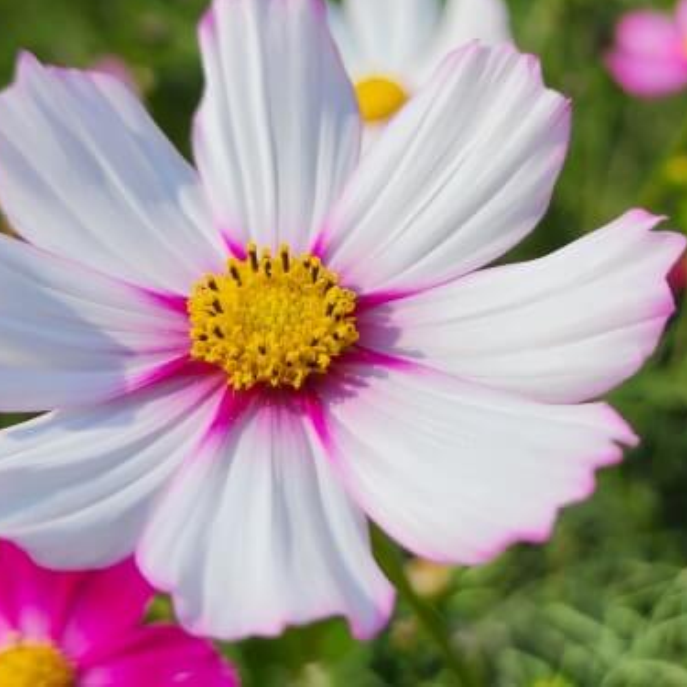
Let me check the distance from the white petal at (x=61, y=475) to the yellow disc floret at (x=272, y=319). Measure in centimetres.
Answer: About 3.0cm
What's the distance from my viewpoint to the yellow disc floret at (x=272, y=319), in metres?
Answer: About 0.185m
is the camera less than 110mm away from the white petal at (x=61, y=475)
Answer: No
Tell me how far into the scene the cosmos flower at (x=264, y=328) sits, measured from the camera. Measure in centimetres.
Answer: About 18.5cm
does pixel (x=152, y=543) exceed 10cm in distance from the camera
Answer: Yes
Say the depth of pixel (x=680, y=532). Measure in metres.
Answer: About 0.274m
